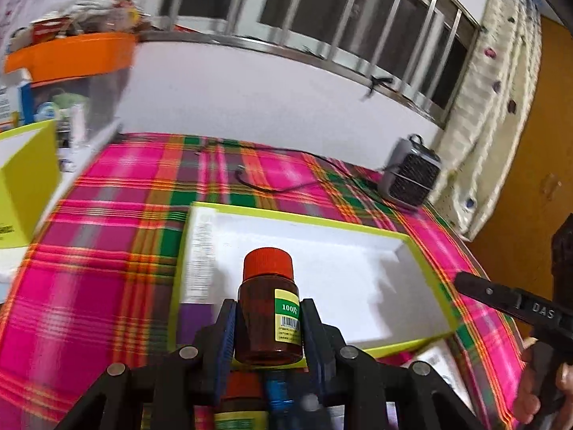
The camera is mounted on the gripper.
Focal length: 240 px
Query: Lit by the same flash from equal distance, which of the yellow-green label @ <287, 304> or the brown bottle @ <267, 327> would block more of the light?
Options: the yellow-green label | the brown bottle
Result: the brown bottle
Query: Would making a life-size cutout of the yellow-green label @ <287, 304> as large as the brown bottle @ <267, 327> really is require scaling it up?
Options: yes | no
Result: yes
